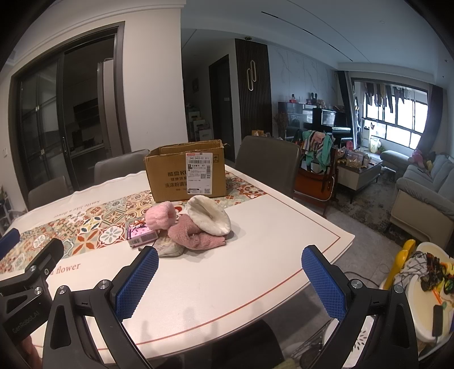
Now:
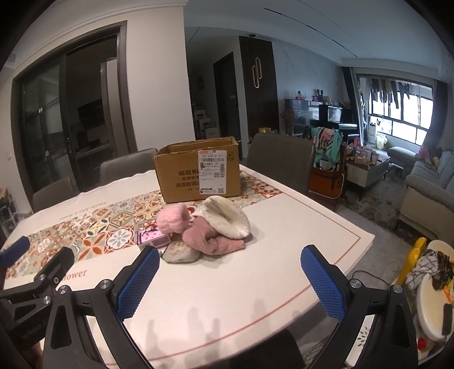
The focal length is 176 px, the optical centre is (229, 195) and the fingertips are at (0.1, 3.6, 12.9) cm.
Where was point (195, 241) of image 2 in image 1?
[179, 236]
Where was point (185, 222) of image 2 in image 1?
[171, 219]
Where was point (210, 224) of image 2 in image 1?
[193, 222]
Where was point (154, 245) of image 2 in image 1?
[143, 241]
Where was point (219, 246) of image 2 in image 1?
[201, 242]
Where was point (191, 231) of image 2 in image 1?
[176, 227]
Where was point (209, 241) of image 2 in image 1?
[191, 236]
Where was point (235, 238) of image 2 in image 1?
[216, 235]
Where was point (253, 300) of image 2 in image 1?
[232, 293]
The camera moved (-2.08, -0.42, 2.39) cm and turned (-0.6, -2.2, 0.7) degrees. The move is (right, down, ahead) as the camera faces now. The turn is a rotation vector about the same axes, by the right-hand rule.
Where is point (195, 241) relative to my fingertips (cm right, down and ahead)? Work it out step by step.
Match in image 1: (179, 236)
Lens distortion: small
Corrected for the turn = (179, 236) rotated by (0.6, 2.2, -0.7) degrees = (187, 234)
Shift in x = 187 - 195 = -8 px, too small to triangulate
Depth ≈ 27.1 cm
Right of the camera ≈ -5.4 cm
Down from the camera ≈ 7.3 cm
Offset = (right, down, depth) - fingertips = (-5.4, 7.3, 27.1) - (0.1, 3.6, 12.9) = (-5.5, 3.7, 14.2) cm
Between the fingers? no
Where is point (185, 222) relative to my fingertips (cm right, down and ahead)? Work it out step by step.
Match in image 1: (171, 219)
Lens distortion: small
Corrected for the turn = (171, 219) rotated by (0.6, 2.2, -0.7) degrees = (179, 218)
Shift in x = 179 - 185 = -6 px, too small to triangulate
Depth ≈ 32.3 cm
Right of the camera ≈ -8.3 cm
Down from the camera ≈ 5.0 cm
Offset = (right, down, depth) - fingertips = (-8.3, 5.0, 32.3) - (0.1, 3.6, 12.9) = (-8.4, 1.4, 19.4) cm
Between the fingers? no
